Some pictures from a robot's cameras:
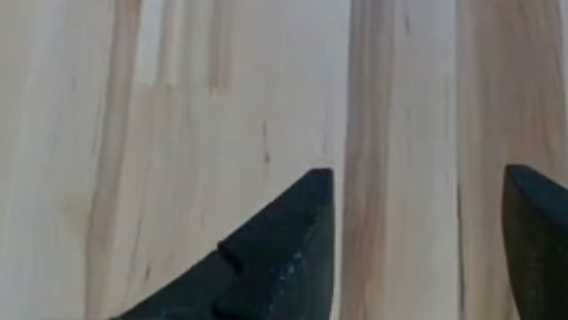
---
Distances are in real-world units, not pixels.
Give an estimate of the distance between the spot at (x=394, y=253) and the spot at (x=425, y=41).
They're about 8.5 cm apart.
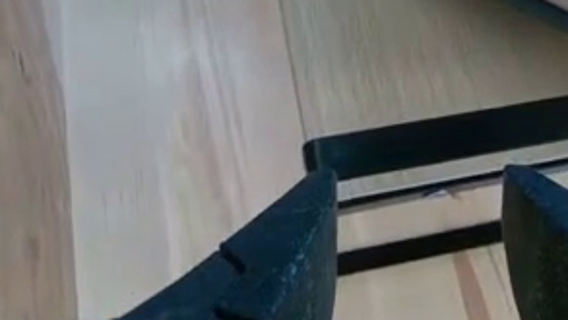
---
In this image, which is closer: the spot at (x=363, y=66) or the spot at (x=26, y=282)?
That's the spot at (x=363, y=66).
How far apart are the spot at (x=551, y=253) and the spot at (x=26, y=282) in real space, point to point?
Somewhere around 28.7 cm.
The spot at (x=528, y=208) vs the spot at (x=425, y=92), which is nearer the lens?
The spot at (x=528, y=208) sits closer.
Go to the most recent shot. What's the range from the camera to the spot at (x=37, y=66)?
The camera is 34.9 cm from the spot at (x=37, y=66).
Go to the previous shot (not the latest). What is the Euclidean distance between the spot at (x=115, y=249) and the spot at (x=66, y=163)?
4.0 cm
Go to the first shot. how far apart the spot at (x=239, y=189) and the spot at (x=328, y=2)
About 8.4 cm.
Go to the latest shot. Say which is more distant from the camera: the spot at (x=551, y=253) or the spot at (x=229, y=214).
The spot at (x=229, y=214) is deeper.
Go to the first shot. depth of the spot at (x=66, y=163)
The camera is 26.3 cm from the spot at (x=66, y=163).
